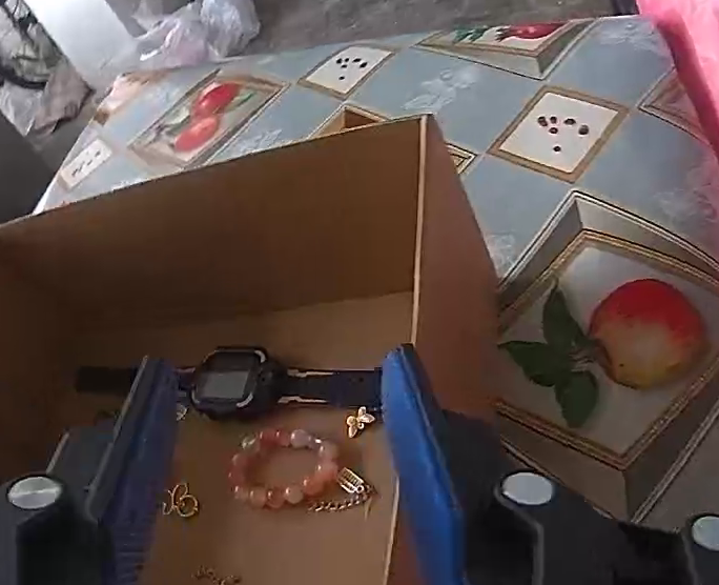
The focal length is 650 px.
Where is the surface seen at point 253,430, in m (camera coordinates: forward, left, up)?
(0.335, 0.054, -0.074)

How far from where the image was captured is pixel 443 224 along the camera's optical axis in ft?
0.797

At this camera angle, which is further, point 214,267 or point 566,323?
point 214,267

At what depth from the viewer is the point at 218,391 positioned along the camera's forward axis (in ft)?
1.120

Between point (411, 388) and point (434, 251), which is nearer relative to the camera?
point (411, 388)

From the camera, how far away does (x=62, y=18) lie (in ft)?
5.630

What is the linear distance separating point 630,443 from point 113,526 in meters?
0.230

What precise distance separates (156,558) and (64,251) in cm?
18.9

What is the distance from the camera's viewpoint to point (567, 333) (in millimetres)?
296

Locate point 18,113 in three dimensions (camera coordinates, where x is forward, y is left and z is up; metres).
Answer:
(1.975, 1.190, 0.612)

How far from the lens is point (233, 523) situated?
1.001 feet

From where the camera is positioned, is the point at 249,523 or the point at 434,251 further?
the point at 249,523

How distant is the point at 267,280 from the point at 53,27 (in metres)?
1.851

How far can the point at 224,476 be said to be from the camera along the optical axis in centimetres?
32.4

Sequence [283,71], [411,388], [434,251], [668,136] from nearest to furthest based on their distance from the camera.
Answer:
[411,388] → [434,251] → [668,136] → [283,71]

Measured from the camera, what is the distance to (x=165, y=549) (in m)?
0.308

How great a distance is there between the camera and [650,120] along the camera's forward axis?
346mm

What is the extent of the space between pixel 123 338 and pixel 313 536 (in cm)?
20.9

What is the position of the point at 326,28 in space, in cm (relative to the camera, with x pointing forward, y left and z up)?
(158.5, 7.6, 68.3)

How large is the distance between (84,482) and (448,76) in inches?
16.58

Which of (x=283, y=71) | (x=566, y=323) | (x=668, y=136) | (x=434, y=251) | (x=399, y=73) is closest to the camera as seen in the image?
(x=434, y=251)

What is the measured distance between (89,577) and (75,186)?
590 millimetres

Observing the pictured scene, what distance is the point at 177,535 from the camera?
0.311 metres
